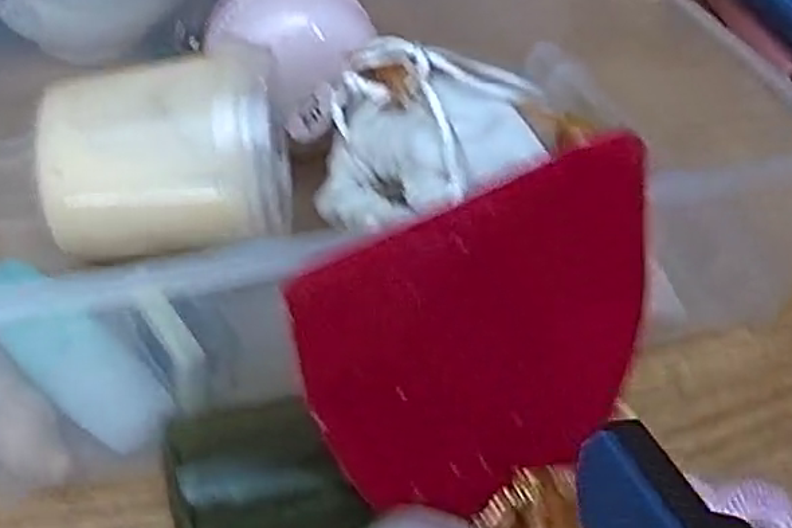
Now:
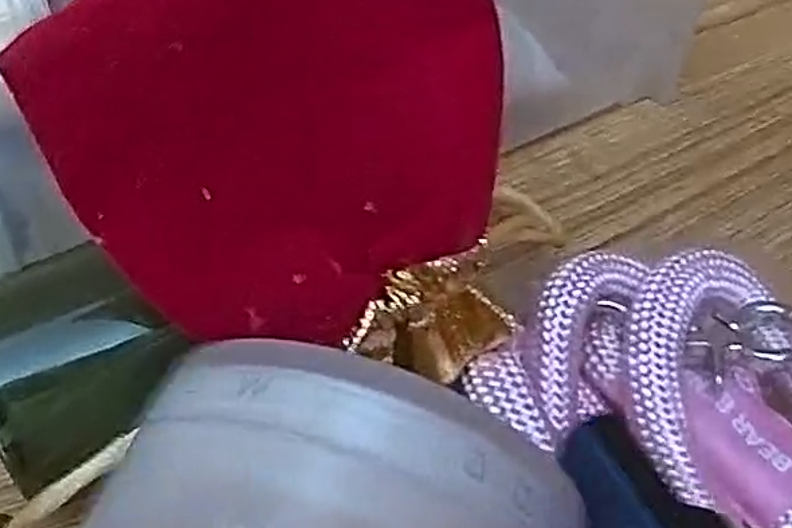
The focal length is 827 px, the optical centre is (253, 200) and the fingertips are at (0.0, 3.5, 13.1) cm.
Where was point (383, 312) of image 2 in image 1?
[507, 500]
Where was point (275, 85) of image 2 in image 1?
[477, 331]
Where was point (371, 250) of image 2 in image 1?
[511, 455]
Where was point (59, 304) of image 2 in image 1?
[257, 448]
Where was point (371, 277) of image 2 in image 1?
[504, 472]
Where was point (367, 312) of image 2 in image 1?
[495, 497]
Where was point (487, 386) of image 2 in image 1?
out of view
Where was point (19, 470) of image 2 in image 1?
out of view
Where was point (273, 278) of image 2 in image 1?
[436, 466]
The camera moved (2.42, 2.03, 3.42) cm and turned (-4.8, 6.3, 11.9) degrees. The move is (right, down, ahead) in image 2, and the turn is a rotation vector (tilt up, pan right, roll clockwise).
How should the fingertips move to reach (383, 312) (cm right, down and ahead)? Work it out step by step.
In image 1: (507, 500)
Lens distortion: too large to triangulate
Depth ≈ 13.0 cm
Right of the camera = (x - centre x) · depth / focal length = (383 - 253) · 13.0 / 827 = 2.0 cm
Down from the camera = (y - centre y) · depth / focal length = (312 - 200) · 13.0 / 827 = 1.8 cm
Offset = (right, down, depth) - fingertips = (2.0, 1.8, 13.0) - (0.0, 3.5, 13.1) = (2.0, -1.7, -0.1) cm
Between the fingers? maybe
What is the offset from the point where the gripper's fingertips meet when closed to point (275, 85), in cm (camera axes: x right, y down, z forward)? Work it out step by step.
In image 1: (477, 331)
Lens distortion: small
With the camera's turn undone = (477, 331) rotated by (4.8, -6.3, -11.9) degrees = (395, 221)
Parallax in y = 221 - 85 = 136 px
Pixels from centre = 221 - 200 = 21 px
Depth = (focal length · move down - pixels from centre · move ahead) / parallax = (827 · 2.03 - 21 · 3.42) / 136 = (1678.81 - 71.82) / 136 = 1606.99 / 136 = 11.8 cm
Right of the camera = (x - centre x) · depth / focal length = (275 - 253) · 11.8 / 827 = 0.3 cm
Down from the camera = (y - centre y) · depth / focal length = (85 - 200) · 11.8 / 827 = -1.6 cm
Offset = (right, down, depth) - fingertips = (0.3, -1.6, 11.8) - (0.0, 3.5, 13.1) = (0.3, -5.1, -1.3) cm
Between the fingers? no
